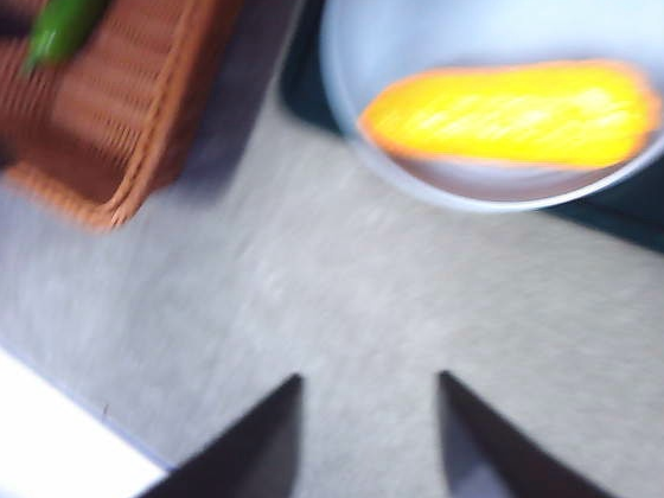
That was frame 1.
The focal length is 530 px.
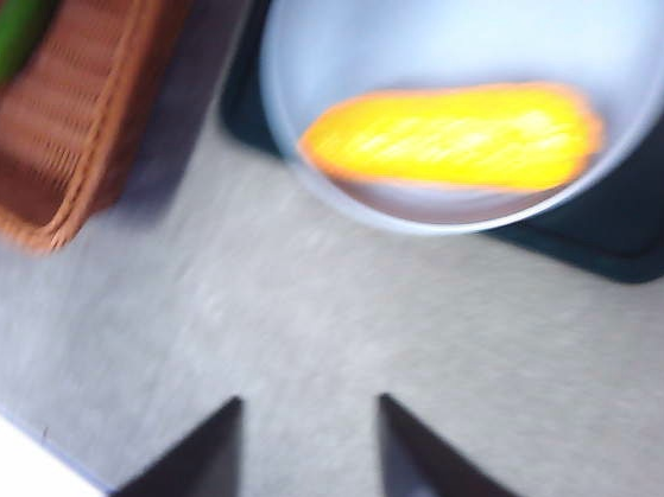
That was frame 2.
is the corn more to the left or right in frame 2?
Right.
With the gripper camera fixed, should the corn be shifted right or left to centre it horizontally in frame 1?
Left.
